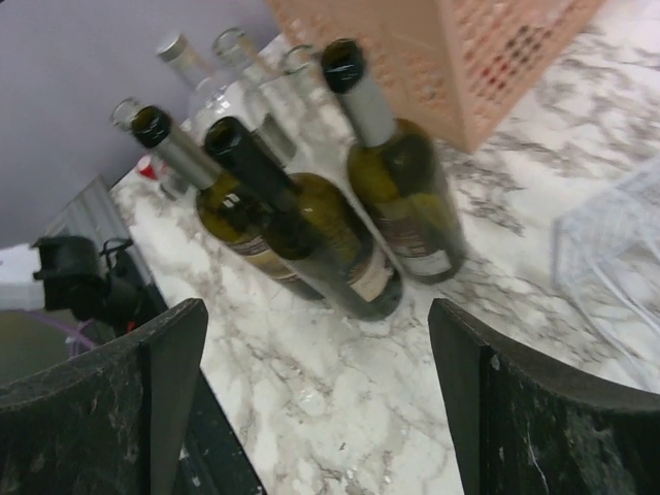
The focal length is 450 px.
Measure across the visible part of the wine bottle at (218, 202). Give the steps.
Real span ≈ 27.1 cm
Edges: (120, 104), (314, 298)
Span in pixels = √((314 - 120)² + (298 - 104)²) = 274 px
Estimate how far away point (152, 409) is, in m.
0.103
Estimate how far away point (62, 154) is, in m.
0.727
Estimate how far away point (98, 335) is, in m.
0.639
